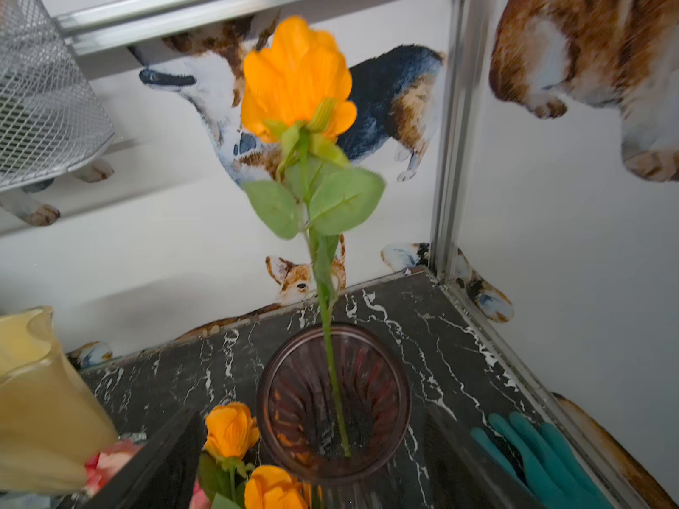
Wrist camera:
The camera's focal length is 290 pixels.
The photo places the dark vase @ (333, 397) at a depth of 227 mm.
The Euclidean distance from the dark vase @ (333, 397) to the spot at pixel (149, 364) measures 408 mm.
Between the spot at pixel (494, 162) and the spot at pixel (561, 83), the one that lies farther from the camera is the spot at pixel (494, 162).
